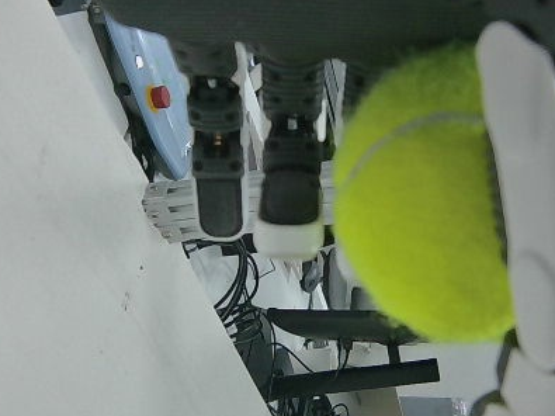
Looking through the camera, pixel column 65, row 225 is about 546 millimeters away.
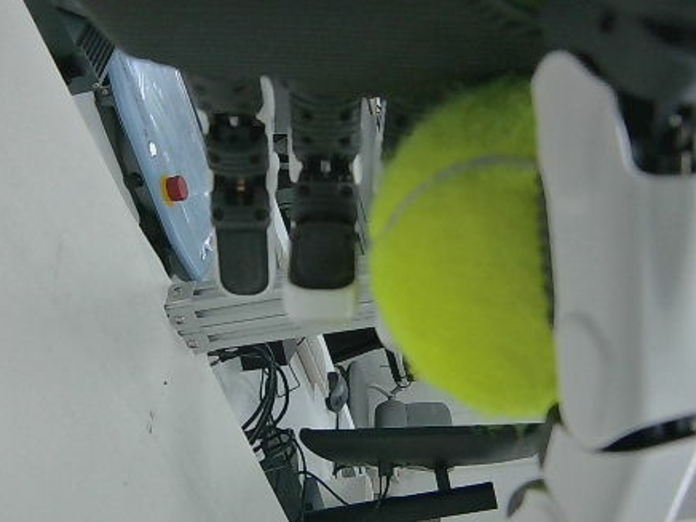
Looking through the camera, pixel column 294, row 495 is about 1137 millimeters away.
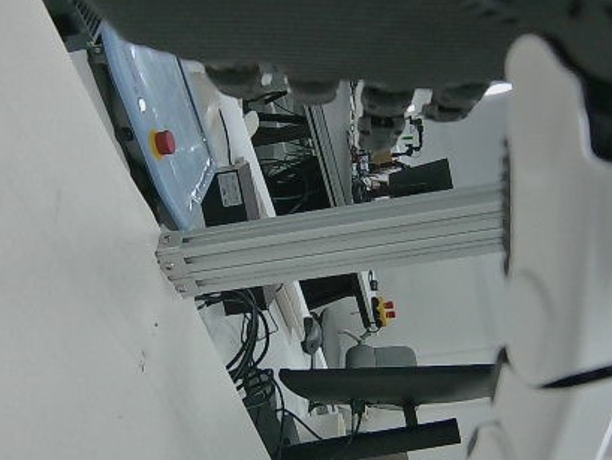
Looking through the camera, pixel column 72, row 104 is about 556 millimeters away.
